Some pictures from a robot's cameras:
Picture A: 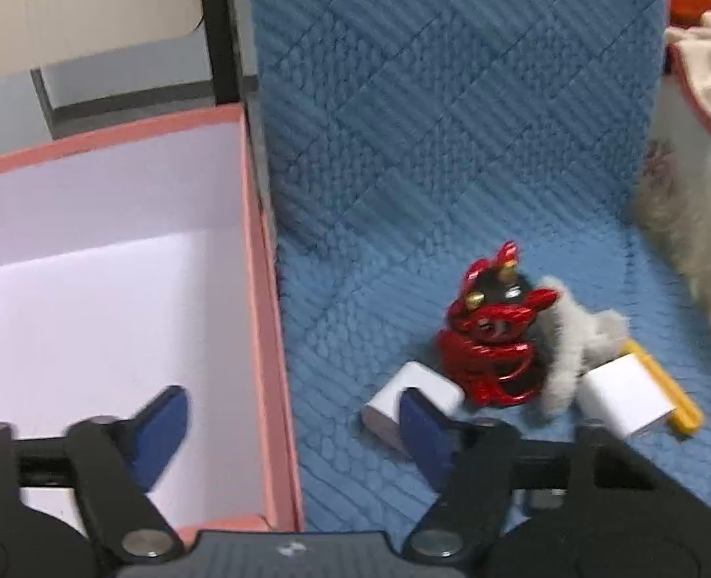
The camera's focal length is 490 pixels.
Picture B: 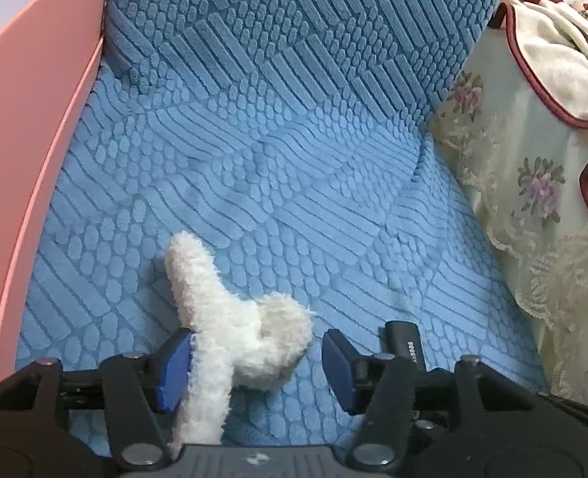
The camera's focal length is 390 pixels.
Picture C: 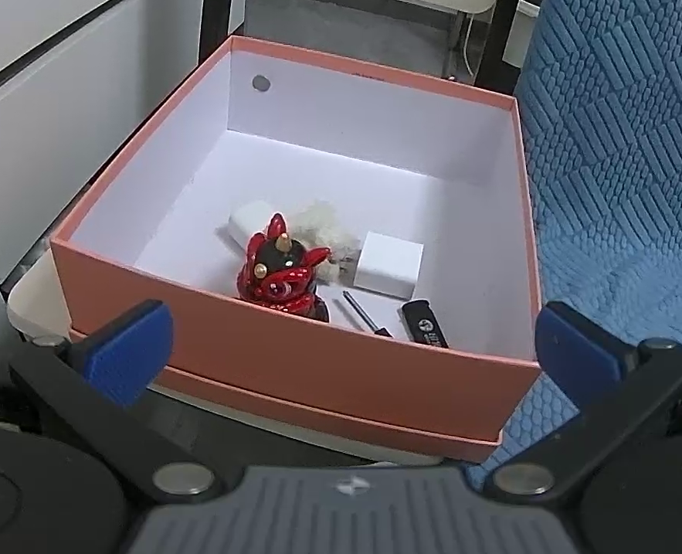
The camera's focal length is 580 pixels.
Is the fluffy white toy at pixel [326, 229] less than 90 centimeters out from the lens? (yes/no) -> yes
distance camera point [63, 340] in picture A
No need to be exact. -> approximately 33 centimeters
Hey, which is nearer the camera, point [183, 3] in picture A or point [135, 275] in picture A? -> point [183, 3] in picture A
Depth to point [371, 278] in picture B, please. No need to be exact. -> approximately 25 centimeters
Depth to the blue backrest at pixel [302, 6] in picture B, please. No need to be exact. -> approximately 29 centimeters
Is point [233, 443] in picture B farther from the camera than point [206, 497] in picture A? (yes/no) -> no
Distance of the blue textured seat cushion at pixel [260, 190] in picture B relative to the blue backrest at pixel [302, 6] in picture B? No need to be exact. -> approximately 17 centimeters
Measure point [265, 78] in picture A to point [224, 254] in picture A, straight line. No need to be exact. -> approximately 15 centimeters
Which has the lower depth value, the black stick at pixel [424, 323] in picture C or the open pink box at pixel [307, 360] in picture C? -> the open pink box
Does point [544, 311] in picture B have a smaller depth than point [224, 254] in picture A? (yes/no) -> yes
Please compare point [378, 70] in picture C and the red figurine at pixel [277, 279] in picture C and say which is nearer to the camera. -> the red figurine at pixel [277, 279] in picture C
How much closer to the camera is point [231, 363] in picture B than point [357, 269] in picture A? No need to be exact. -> 25 centimeters
